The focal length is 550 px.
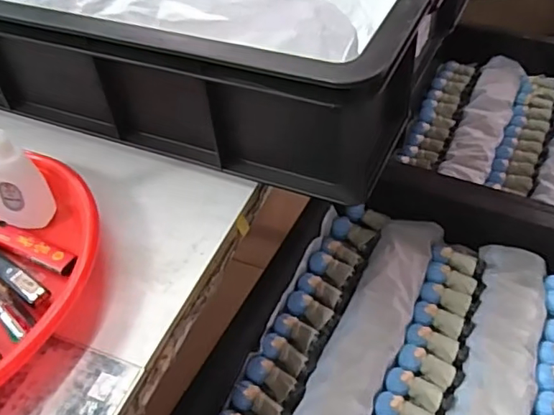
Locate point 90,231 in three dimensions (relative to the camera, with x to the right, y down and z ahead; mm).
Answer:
(-132, 17, 389)

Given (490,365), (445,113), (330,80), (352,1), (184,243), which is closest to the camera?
(330,80)

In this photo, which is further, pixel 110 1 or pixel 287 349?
pixel 287 349

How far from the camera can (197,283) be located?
39.4 centimetres

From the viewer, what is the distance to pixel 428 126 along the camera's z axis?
82.4cm

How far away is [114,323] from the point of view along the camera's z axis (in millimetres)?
375

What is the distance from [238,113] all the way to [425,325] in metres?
0.300

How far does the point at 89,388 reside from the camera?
0.340 m

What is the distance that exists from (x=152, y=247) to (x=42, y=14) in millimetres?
193

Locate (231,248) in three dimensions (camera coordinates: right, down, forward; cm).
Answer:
(-3.6, 3.1, 42.6)

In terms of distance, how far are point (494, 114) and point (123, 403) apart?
70.0 centimetres

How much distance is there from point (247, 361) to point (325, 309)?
97mm

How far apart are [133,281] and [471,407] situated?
1.041 ft

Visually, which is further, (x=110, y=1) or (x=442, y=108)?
(x=442, y=108)

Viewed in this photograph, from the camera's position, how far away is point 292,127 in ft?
1.368

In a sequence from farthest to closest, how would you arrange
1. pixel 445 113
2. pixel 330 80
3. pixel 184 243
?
1. pixel 445 113
2. pixel 184 243
3. pixel 330 80

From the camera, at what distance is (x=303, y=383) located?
52.9 centimetres

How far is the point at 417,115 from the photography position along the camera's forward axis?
2.770ft

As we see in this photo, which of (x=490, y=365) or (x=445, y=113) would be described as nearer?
(x=490, y=365)

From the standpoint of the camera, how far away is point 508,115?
0.832 meters

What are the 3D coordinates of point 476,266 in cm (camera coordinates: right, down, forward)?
(22.1, 6.5, 60.9)

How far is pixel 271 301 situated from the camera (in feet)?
1.854

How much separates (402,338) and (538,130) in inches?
17.43
